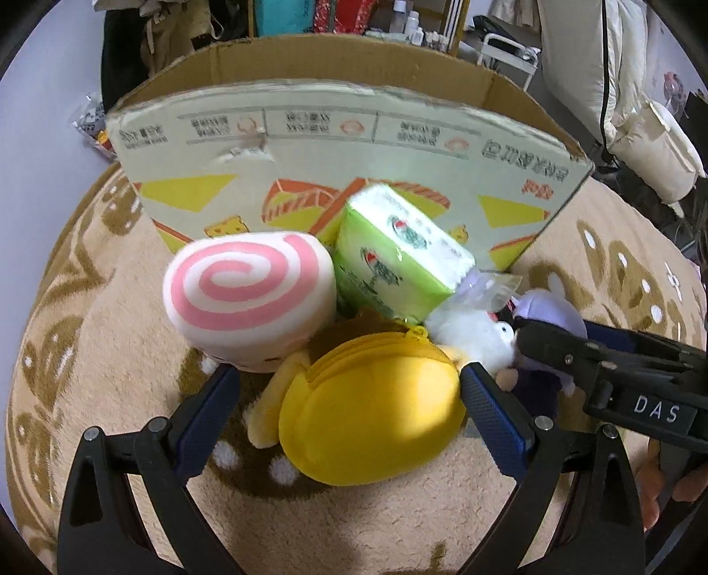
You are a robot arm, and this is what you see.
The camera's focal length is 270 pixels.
Q1. If a gripper meant to grasp the rightmost of the pink-swirl plush roll at (248, 292) or the yellow round zip pouch at (372, 420) in the image slipped onto the other one, which did it end up grasping?
A1. the pink-swirl plush roll

Q2. If a scanner read the photo column by column starting from the right, which would it reach first: the pink-swirl plush roll at (248, 292) or the small white plush at (469, 331)?
A2. the small white plush

